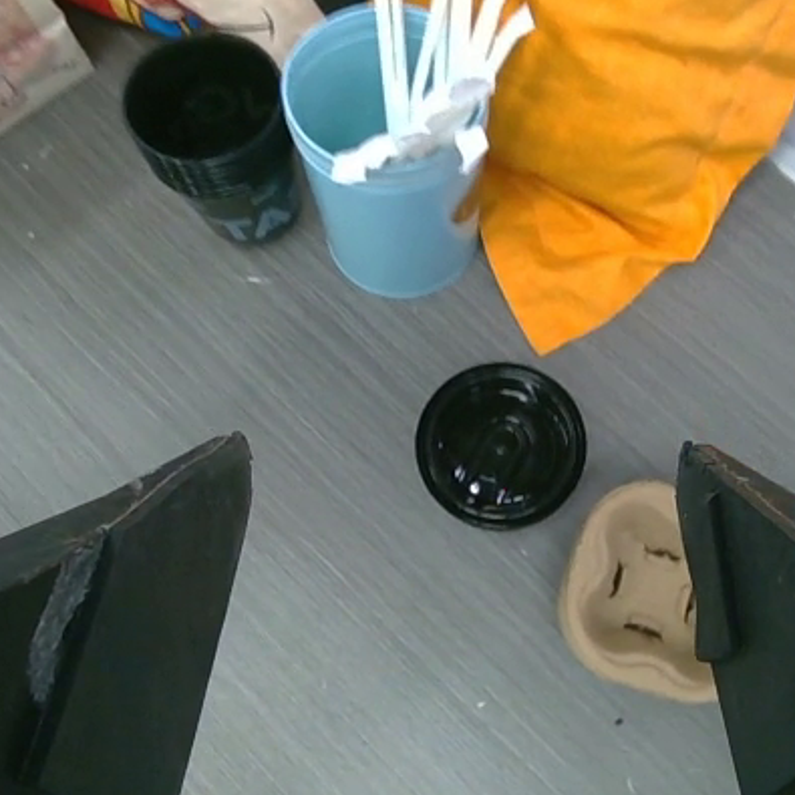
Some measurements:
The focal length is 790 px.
Query: Left or right: which way does the blue cup located at x=401, y=226 travel to reach the black cup located at x=200, y=99 in this shot?
A. left B. right
Result: A. left
Query: Does a forward translation of 50 cm carry the gripper's fingertips past the point level with the blue cup located at x=401, y=226?
A. No B. Yes
Result: B. Yes
Query: Picture-wise, does getting the black cup located at x=200, y=99 to the blue cup located at x=401, y=226 require moving it down or up?
A. up B. down
Result: B. down
